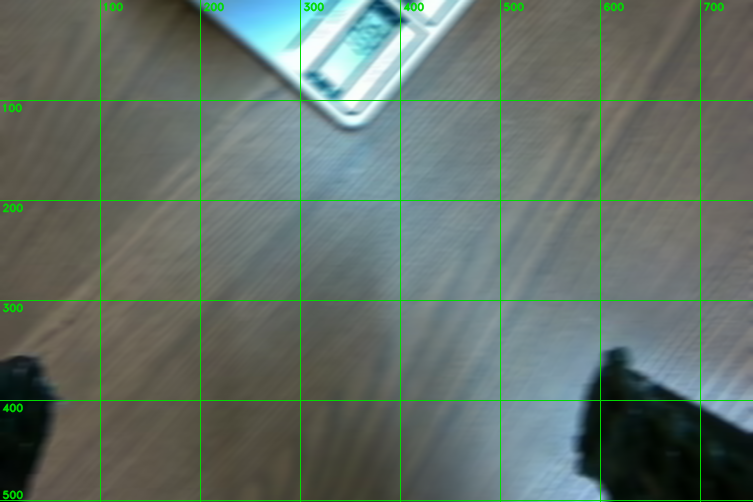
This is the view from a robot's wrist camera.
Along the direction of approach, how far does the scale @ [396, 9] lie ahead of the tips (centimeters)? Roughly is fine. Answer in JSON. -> {"estimate_cm": 29}
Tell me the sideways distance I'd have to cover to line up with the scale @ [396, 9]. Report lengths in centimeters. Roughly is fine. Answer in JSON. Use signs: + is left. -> {"left_cm": -4}
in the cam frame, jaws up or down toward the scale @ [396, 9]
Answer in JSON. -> {"estimate": "up"}
